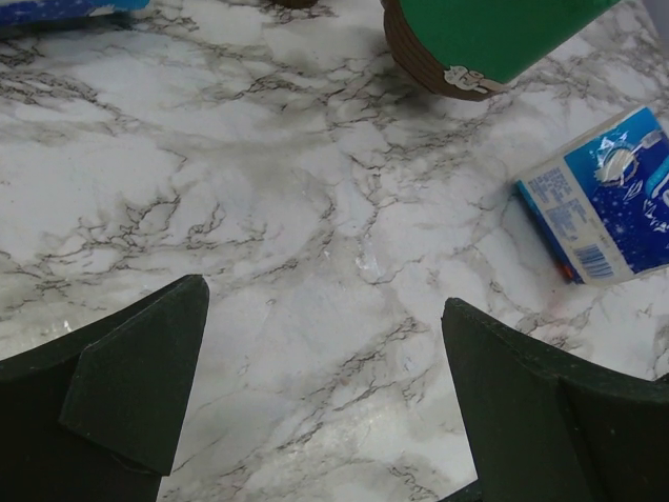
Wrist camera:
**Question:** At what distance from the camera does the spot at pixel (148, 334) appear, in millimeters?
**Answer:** 108 mm

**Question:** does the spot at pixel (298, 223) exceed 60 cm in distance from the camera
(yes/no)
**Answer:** No

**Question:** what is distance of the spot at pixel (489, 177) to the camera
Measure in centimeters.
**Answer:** 36.8 cm

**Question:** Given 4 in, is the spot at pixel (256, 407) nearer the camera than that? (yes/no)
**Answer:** No

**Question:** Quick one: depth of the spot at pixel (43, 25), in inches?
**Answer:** 9.8 in

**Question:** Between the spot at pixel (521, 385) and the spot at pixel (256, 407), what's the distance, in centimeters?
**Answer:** 18.3 cm

